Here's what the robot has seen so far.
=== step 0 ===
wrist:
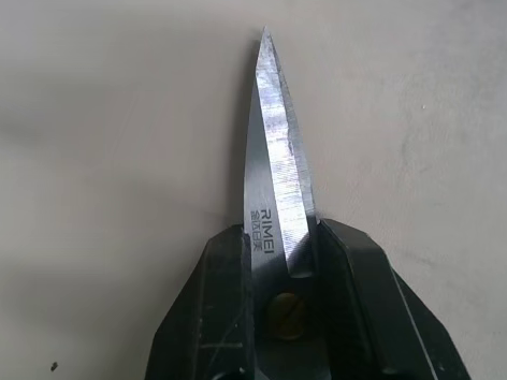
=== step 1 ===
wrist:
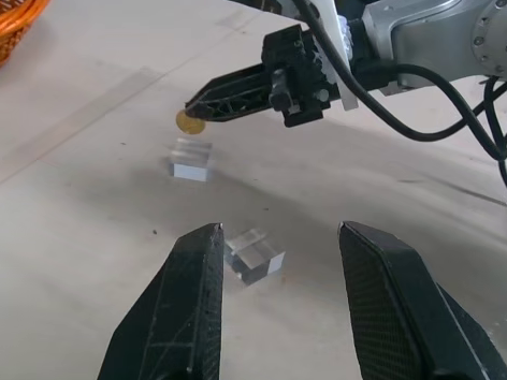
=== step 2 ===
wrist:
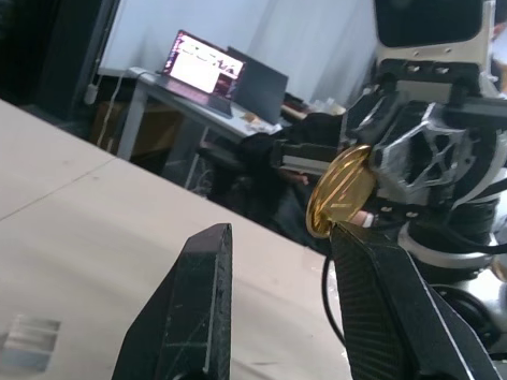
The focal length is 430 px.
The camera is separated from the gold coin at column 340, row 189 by 10.0 cm.
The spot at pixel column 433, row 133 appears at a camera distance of 12.1 cm.
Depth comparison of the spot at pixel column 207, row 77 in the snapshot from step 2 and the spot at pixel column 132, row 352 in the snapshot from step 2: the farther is the spot at pixel column 207, row 77 in the snapshot from step 2.
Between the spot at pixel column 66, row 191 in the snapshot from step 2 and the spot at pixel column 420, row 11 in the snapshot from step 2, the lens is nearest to the spot at pixel column 420, row 11 in the snapshot from step 2.
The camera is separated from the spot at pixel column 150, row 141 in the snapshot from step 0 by 10.6 cm.
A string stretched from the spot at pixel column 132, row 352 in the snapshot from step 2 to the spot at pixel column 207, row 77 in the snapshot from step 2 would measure 161.0 cm.
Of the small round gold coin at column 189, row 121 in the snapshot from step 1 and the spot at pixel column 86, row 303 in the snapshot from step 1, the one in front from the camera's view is the spot at pixel column 86, row 303 in the snapshot from step 1.
